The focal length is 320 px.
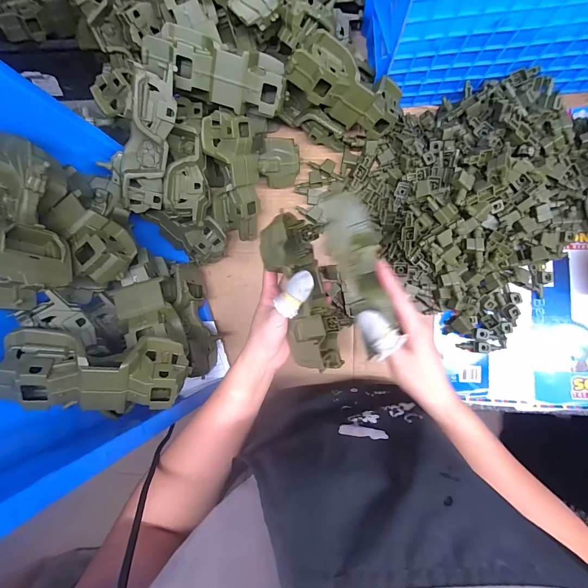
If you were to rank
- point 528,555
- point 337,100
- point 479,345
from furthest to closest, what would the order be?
point 479,345 → point 337,100 → point 528,555

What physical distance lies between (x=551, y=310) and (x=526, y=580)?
49.0 cm

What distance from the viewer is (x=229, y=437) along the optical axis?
13.30 inches

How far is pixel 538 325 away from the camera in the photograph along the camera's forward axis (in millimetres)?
521

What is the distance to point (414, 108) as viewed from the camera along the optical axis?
0.553m

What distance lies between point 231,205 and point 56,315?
27.9cm

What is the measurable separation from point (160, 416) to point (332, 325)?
0.725 ft

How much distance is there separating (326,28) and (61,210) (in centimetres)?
42.0

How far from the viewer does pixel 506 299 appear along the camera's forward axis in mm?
516

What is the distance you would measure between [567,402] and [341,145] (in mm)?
562

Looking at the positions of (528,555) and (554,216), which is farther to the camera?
(554,216)

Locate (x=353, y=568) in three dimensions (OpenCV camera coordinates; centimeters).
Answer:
(3.1, 14.4, 16.7)

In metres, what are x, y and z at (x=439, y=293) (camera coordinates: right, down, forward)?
(0.230, 0.000, 0.503)

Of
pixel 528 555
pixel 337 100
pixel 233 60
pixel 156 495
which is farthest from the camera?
pixel 337 100

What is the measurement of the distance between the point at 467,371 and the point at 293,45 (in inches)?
22.19

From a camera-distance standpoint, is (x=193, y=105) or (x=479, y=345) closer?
(x=193, y=105)

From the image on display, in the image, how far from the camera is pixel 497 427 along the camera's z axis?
1092 mm

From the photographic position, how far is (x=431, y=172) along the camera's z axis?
1.627 feet

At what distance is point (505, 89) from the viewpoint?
18.60 inches

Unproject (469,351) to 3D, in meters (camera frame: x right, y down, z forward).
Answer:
(0.293, 0.097, 0.532)

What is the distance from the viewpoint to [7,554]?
139.8 centimetres

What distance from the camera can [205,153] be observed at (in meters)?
0.472

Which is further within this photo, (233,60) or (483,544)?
(233,60)
